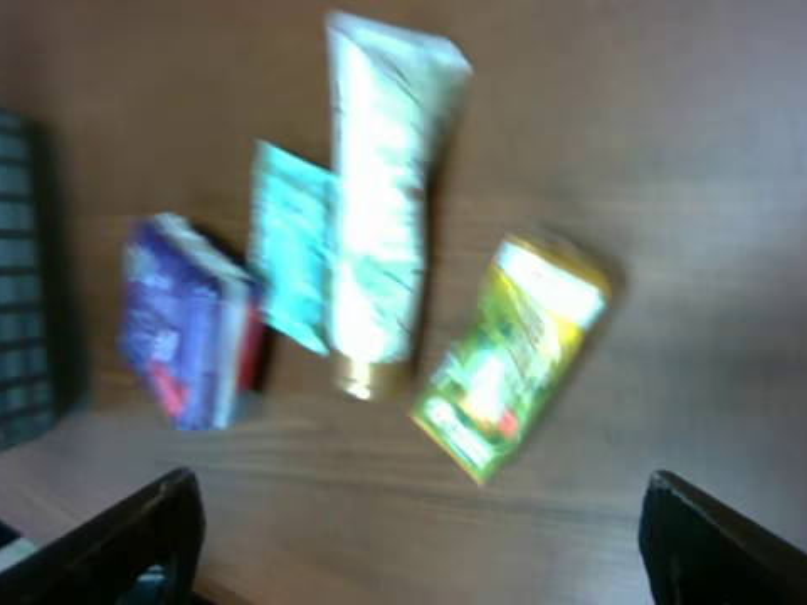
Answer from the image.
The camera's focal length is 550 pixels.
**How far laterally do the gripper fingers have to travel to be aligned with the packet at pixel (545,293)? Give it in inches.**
2.4 right

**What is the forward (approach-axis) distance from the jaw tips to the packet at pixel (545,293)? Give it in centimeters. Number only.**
17.5

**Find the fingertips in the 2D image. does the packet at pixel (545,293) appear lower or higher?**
higher

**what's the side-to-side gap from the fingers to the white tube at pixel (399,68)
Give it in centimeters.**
1.2 left

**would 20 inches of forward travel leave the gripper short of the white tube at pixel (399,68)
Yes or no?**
no

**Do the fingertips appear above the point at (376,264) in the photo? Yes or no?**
no

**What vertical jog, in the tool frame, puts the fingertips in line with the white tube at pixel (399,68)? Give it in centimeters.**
6.3 up

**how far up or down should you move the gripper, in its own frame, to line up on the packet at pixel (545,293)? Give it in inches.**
1.5 down

